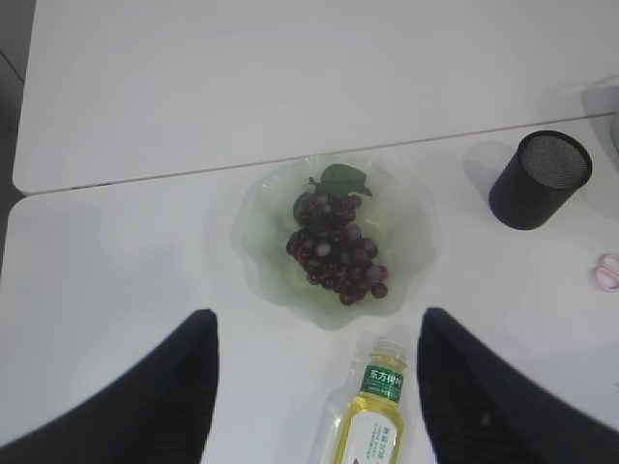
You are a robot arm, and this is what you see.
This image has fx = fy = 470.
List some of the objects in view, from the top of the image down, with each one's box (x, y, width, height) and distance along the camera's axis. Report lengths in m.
- black mesh pen holder: [489, 130, 104, 100], 0.564 m
- translucent green bowl: [235, 154, 202, 176], 0.588 m
- purple grape bunch: [286, 191, 103, 114], 0.522 m
- bottle with yellow liquid: [333, 339, 73, 125], 0.454 m

